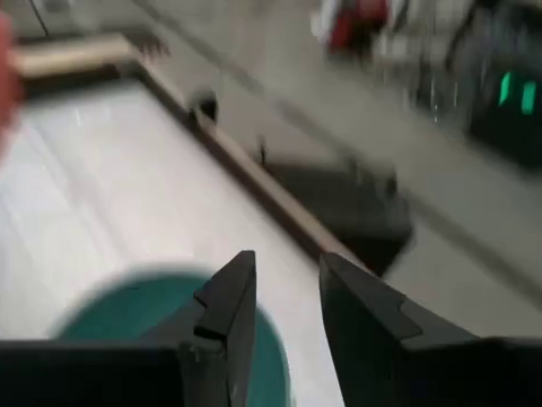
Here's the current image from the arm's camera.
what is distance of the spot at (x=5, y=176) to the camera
Approx. 17 in.
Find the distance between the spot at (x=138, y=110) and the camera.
Approx. 24 in.
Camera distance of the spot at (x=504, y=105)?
Approx. 108 in.
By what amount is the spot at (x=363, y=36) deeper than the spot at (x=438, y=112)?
Approx. 21 in.
